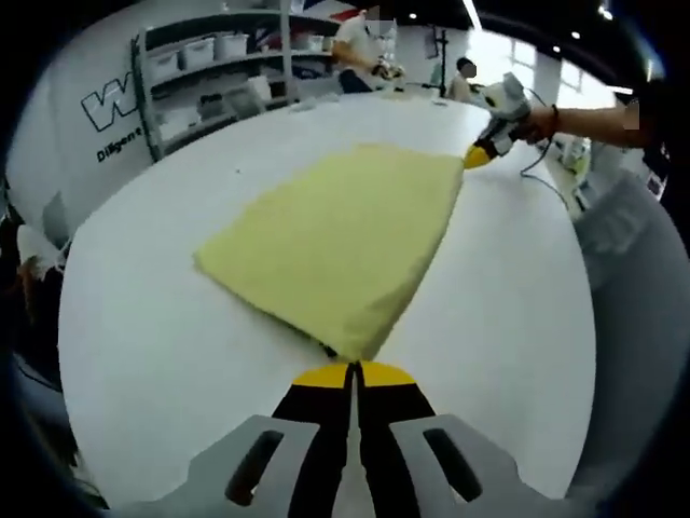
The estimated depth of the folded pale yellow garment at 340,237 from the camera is 0.224 meters.
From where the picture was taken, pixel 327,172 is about 0.333 meters away.
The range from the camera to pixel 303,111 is 0.803 meters.
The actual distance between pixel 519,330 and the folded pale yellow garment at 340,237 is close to 0.189 meters.
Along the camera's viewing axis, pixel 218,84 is 1.706 meters out.
